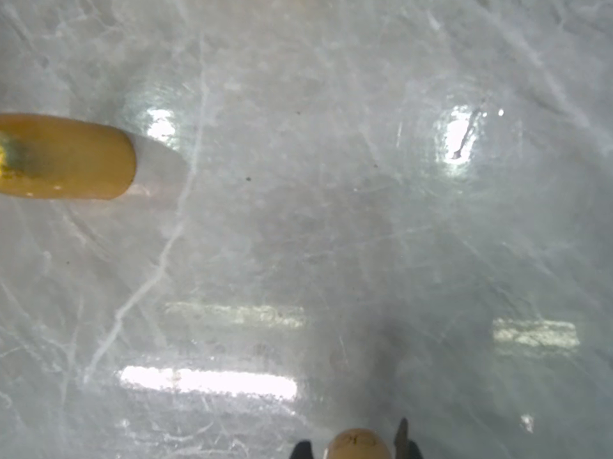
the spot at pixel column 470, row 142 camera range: 0.11 m
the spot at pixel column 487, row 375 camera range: 0.11 m
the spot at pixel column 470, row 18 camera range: 0.11 m
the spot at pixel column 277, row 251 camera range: 0.12 m
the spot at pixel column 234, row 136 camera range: 0.12 m
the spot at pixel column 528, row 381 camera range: 0.11 m
